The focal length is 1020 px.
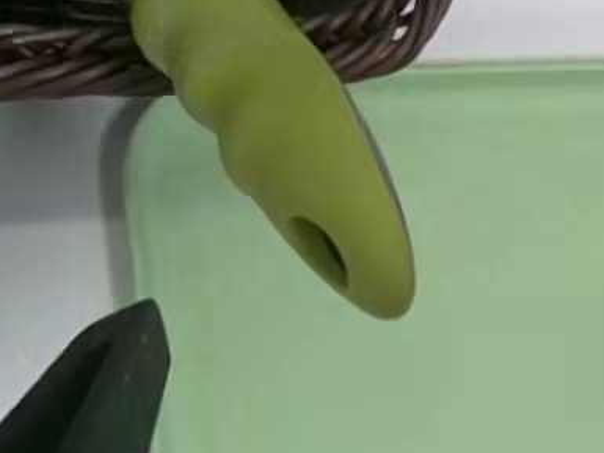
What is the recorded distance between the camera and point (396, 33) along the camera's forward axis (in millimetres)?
261

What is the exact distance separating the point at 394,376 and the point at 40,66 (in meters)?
0.154

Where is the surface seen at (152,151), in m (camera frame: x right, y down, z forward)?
(-0.046, -0.023, 0.345)

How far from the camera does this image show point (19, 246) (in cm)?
33.8

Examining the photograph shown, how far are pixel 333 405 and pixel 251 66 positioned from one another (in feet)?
0.593

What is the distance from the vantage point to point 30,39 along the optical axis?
9.81 inches

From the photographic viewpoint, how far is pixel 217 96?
178 millimetres

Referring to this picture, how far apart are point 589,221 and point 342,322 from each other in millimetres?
97

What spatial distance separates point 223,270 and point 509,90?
4.73 inches

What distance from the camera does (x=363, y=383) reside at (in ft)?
1.106

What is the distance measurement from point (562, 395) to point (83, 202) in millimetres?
172

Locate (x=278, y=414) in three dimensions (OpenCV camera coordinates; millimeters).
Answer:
(-7, 62, 332)

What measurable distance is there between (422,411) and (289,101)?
19.1cm

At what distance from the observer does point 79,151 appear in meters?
0.347

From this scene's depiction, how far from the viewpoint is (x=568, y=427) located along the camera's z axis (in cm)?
34.0

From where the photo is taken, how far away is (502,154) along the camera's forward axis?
0.359 metres

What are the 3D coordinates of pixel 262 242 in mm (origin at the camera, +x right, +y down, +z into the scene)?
(-12, 6, 344)

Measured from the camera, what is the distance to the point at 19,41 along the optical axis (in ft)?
0.816
